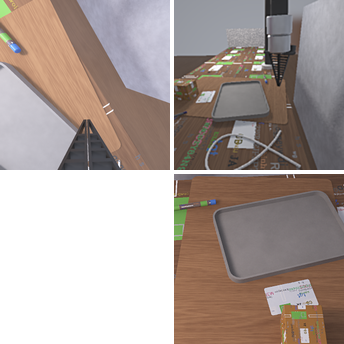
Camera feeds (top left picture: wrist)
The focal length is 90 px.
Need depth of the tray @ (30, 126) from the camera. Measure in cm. 17.1
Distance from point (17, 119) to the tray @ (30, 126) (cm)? 2.7
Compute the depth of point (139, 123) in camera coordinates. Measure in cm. 108.2
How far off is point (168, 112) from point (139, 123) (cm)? 39.3
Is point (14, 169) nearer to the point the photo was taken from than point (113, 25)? yes
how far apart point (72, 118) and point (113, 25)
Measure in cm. 64.1
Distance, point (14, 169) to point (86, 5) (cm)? 104.0
